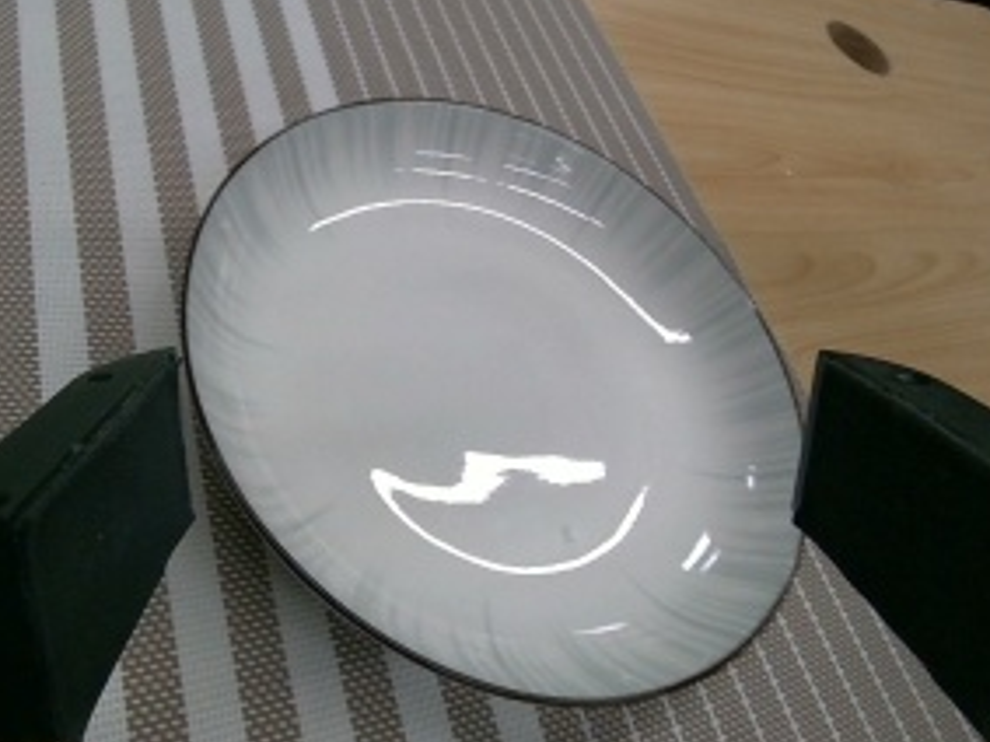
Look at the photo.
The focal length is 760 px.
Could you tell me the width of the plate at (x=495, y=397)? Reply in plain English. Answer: 6.7 inches, roughly.
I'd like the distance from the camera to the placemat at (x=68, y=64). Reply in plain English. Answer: Estimated at 9.2 inches.
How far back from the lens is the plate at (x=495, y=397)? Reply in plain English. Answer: 8.8 inches.
